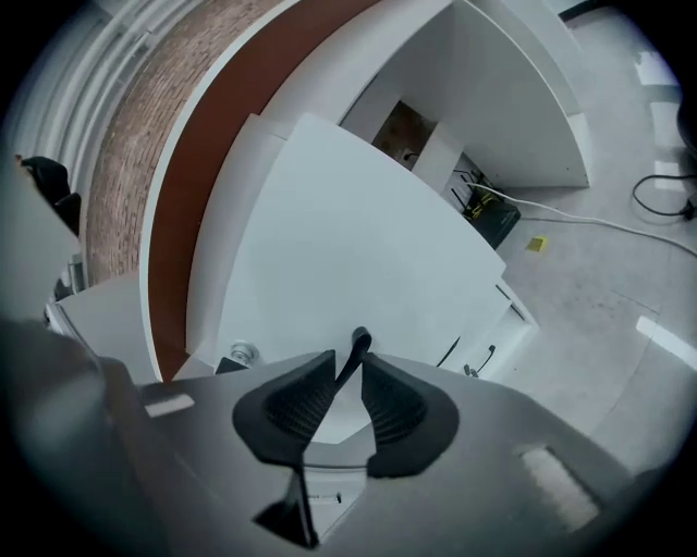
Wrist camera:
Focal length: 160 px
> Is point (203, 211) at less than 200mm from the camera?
yes
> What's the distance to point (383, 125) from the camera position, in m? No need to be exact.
It's about 0.53m away.
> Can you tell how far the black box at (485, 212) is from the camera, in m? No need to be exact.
Approximately 0.58m.
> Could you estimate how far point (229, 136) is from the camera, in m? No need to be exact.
Depth: 0.10m.
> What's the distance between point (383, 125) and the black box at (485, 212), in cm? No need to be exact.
The distance is about 56cm.
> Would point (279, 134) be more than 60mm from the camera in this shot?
yes
